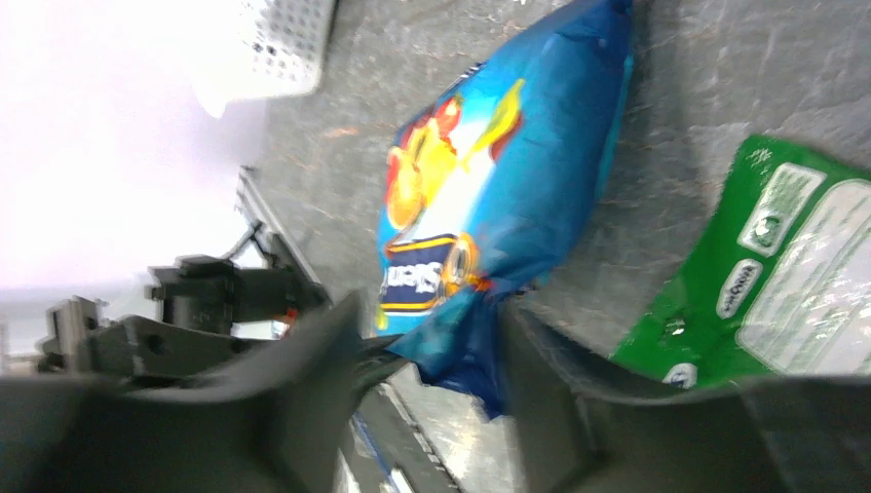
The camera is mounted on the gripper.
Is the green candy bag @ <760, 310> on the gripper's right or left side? Right
